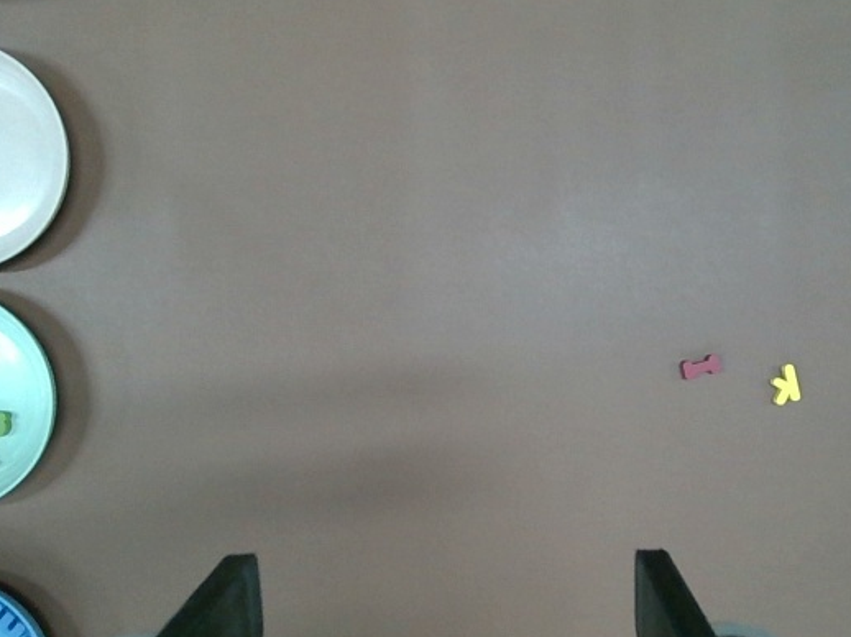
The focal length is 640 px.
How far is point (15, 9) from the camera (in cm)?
56.1
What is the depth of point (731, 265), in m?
0.56
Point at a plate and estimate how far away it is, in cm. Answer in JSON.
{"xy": [15, 142], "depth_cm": 56.1}
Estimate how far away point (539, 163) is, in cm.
56.2
